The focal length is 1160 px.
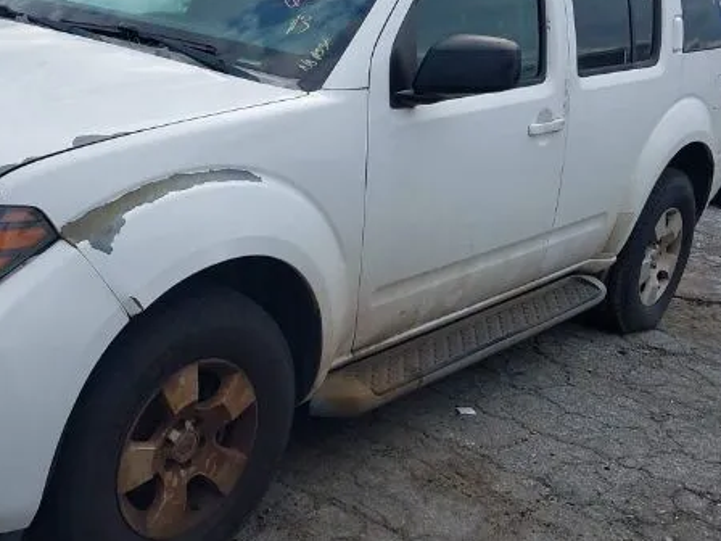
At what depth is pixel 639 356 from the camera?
5.32 meters

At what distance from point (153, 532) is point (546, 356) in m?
2.62

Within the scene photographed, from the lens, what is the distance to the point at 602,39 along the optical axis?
4581 millimetres

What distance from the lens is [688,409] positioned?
4.78 meters

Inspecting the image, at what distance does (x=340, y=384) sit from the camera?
3.53 m

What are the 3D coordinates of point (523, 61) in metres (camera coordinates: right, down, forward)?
(0.57, -0.73, 4.09)

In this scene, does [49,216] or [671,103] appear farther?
[671,103]

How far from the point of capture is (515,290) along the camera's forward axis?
174 inches

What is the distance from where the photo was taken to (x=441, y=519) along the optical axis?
3620 millimetres

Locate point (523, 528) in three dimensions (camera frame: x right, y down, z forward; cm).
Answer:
(49, 78, 363)

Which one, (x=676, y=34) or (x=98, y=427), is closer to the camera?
(x=98, y=427)

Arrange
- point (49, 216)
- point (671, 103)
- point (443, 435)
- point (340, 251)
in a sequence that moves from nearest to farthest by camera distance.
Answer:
point (49, 216) → point (340, 251) → point (443, 435) → point (671, 103)

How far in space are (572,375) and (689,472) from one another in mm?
857

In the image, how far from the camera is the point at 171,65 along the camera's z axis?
322cm

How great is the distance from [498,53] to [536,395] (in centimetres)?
179

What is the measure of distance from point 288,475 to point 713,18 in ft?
10.5

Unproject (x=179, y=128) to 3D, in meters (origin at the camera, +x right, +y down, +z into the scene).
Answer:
(-0.44, -0.35, 2.79)

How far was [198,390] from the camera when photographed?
9.62 feet

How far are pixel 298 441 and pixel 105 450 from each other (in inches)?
55.1

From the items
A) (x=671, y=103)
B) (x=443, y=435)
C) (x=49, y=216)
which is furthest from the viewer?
(x=671, y=103)

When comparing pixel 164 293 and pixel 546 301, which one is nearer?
pixel 164 293

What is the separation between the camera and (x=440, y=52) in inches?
131

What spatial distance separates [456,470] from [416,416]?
0.42 m
